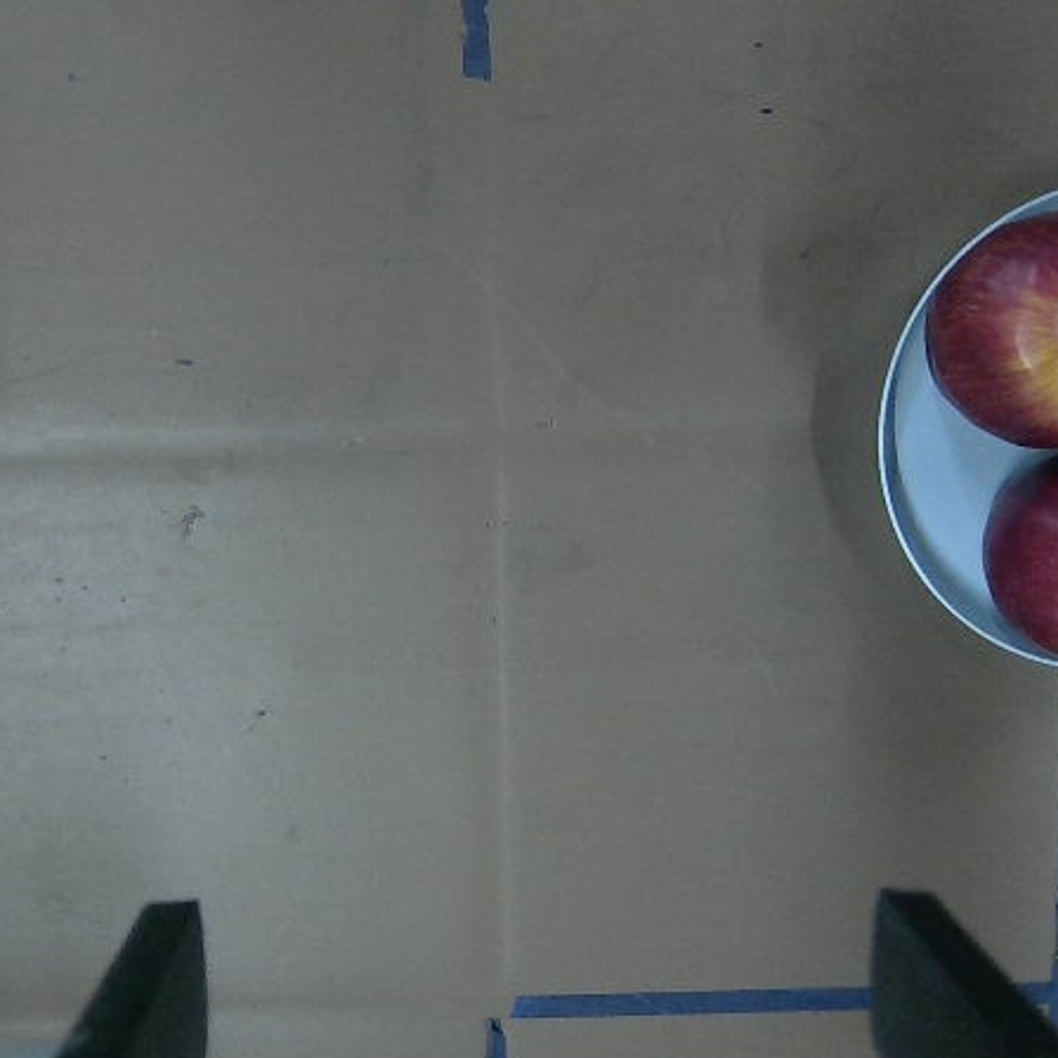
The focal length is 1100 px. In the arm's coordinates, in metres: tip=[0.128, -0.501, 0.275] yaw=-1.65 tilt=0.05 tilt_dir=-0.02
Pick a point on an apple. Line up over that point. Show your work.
Apple: pixel (1056, 324)
Spot straight below the gripper: (486, 632)
Gap right in the picture ≈ 0.182 m
Gap up in the picture ≈ 0.107 m
Picture right, in the arm's axes = (cos(yaw), sin(yaw)) = (cos(-1.65), sin(-1.65)) = (-0.079, -0.997)
Picture up, in the arm's axes = (-sin(yaw), cos(yaw)) = (0.997, -0.079)
Move = gap right * picture right + gap up * picture up = 0.182 * (-0.079, -0.997) + 0.107 * (0.997, -0.079) = (0.092, -0.190) m
New position = tip + move = (0.128, -0.501) + (0.092, -0.190) = (0.220, -0.691) m
Distance to move = sqrt(0.092^2 + (-0.190)^2) = 0.211 m
Lined up to begin with (within 0.02 m)? 0.211 >= 0.02, so no
